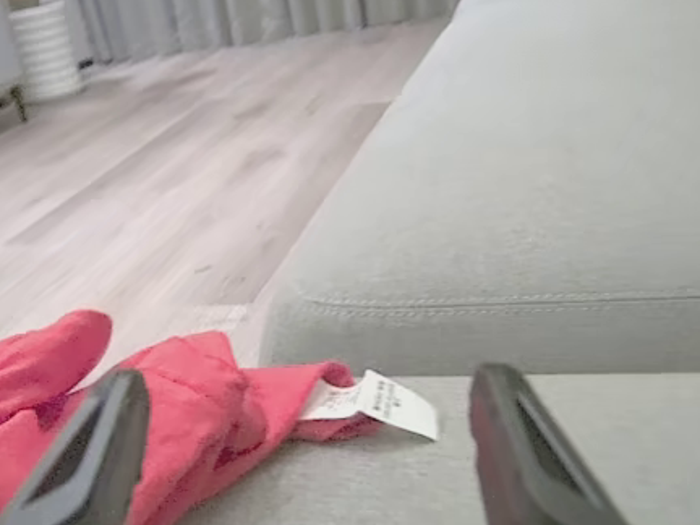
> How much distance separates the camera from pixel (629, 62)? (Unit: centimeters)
83.4 centimeters from the camera.
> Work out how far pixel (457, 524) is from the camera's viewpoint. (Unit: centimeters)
That's 26.4 centimeters.
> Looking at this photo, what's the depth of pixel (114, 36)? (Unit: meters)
Depth: 3.800 meters.
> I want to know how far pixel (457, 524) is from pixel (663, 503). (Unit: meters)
0.067 meters
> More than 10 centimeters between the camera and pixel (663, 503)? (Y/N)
Y.
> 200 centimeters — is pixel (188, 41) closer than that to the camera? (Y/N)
N.
